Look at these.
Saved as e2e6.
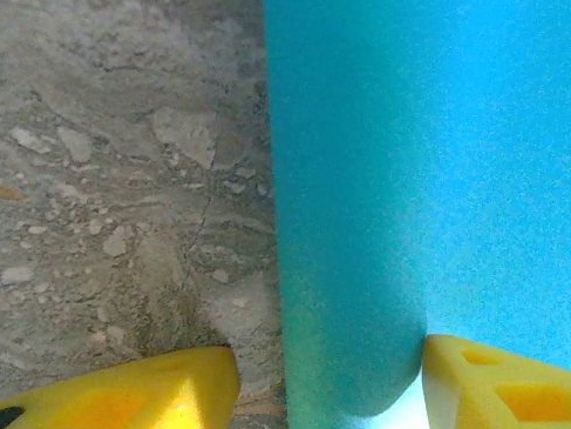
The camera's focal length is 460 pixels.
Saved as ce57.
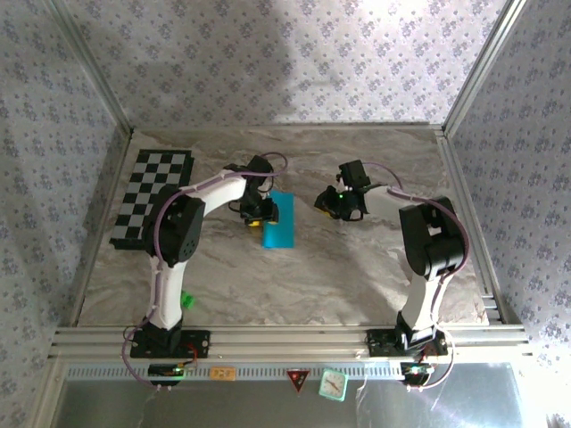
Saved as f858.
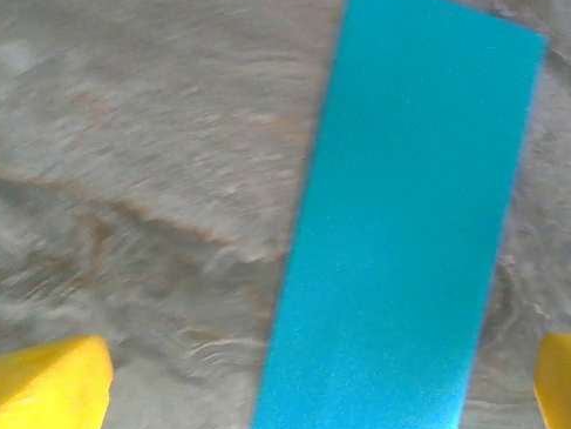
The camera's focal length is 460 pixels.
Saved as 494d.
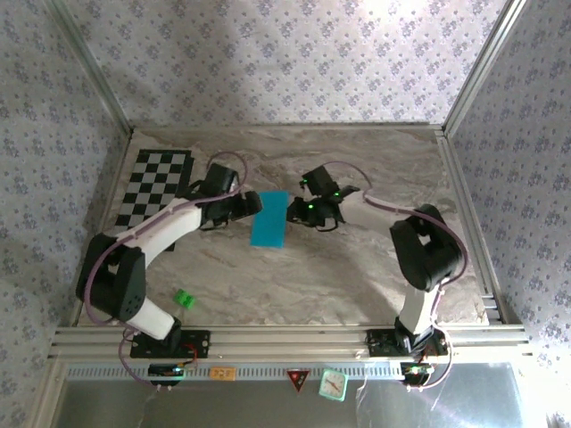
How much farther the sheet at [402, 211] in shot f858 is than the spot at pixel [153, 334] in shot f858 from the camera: 0.028 m.
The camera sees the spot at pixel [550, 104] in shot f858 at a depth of 0.223 m.
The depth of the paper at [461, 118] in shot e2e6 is 0.071 m.
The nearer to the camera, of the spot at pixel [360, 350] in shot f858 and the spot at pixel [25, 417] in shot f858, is the spot at pixel [25, 417] in shot f858.
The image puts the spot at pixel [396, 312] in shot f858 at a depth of 0.205 m.
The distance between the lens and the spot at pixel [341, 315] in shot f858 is 0.196 m.
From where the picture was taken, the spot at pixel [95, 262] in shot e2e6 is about 0.077 m away.
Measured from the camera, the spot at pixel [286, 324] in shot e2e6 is 0.087 m away.
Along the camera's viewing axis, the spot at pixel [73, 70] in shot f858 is 0.156 m out.
